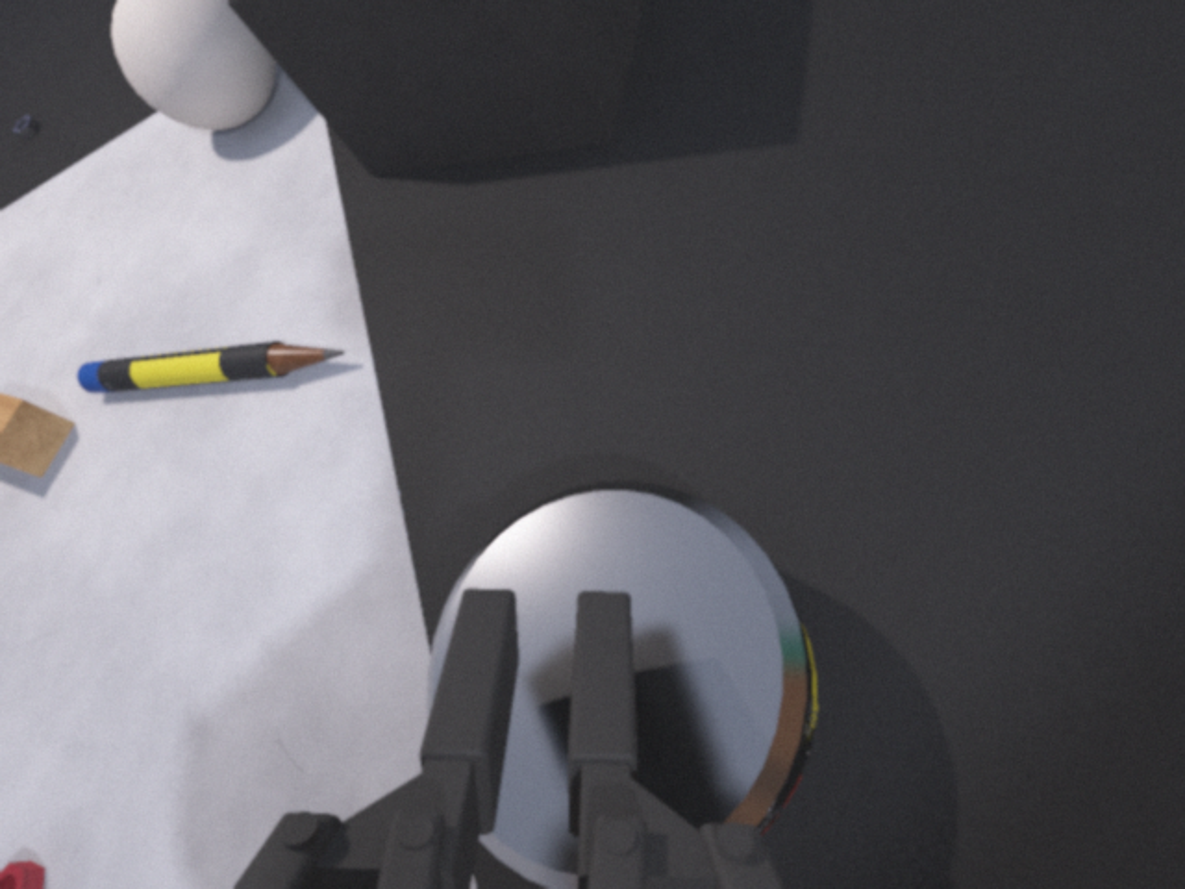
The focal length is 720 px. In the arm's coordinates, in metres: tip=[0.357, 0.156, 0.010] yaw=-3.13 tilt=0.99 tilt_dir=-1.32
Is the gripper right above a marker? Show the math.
Marker: at (200, 367)
Going straight down, the gripper lands at: (574, 640)
Offset right in the picture ≈ -0.165 m
Offset up in the picture ≈ 0.111 m
Picture right, in the arm's axes = (cos(yaw), sin(yaw)) = (cos(-3.13), sin(-3.13)) = (-1.000, -0.012)
Picture up, in the arm's axes = (-sin(yaw), cos(yaw)) = (0.012, -1.000)
Move = offset right × picture right + offset up × picture up = -0.165 × (-1.000, -0.012) + 0.111 × (0.012, -1.000) = (0.166, -0.109) m
Target = tip + move = (0.357, 0.156) + (0.166, -0.109) = (0.523, 0.047) m
Distance to move = √(0.166² + (-0.109)²) = 0.199 m
Lined up (within 0.02 m)? 0.199 ≥ 0.02, so no
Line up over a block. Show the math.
Block: at (30, 436)
Going straight down, the gripper lands at: (574, 640)
Offset right in the picture ≈ -0.250 m
Offset up in the picture ≈ 0.095 m
Picture right, in the arm's axes = (cos(yaw), sin(yaw)) = (cos(-3.13), sin(-3.13)) = (-1.000, -0.012)
Picture up, in the arm's axes = (-sin(yaw), cos(yaw)) = (0.012, -1.000)
Move = offset right × picture right + offset up × picture up = -0.250 × (-1.000, -0.012) + 0.095 × (0.012, -1.000) = (0.251, -0.092) m
Target = tip + move = (0.357, 0.156) + (0.251, -0.092) = (0.608, 0.064) m
Distance to move = √(0.251² + (-0.092)²) = 0.267 m
Lined up already (within 0.02 m)? 0.267 ≥ 0.02, so no
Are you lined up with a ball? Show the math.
Ball: at (193, 60)
Going straight down, the gripper lands at: (574, 640)
Offset right in the picture ≈ -0.181 m
Offset up in the picture ≈ 0.251 m
Picture right, in the arm's axes = (cos(yaw), sin(yaw)) = (cos(-3.13), sin(-3.13)) = (-1.000, -0.012)
Picture up, in the arm's axes = (-sin(yaw), cos(yaw)) = (0.012, -1.000)
Move = offset right × picture right + offset up × picture up = -0.181 × (-1.000, -0.012) + 0.251 × (0.012, -1.000) = (0.184, -0.249) m
Target = tip + move = (0.357, 0.156) + (0.184, -0.249) = (0.541, -0.093) m
Distance to move = √(0.184² + (-0.249)²) = 0.310 m
Lined up (within 0.02 m)? 0.310 ≥ 0.02, so no
